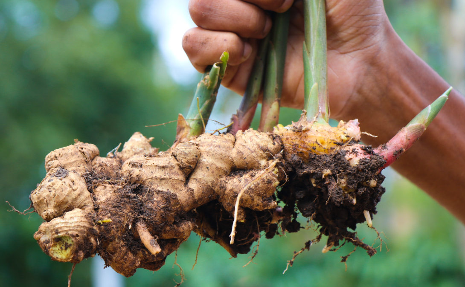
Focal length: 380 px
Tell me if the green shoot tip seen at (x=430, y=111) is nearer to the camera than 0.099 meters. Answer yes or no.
No.
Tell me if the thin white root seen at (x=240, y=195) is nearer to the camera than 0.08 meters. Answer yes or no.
No.
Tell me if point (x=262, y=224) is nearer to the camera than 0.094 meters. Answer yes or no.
No.
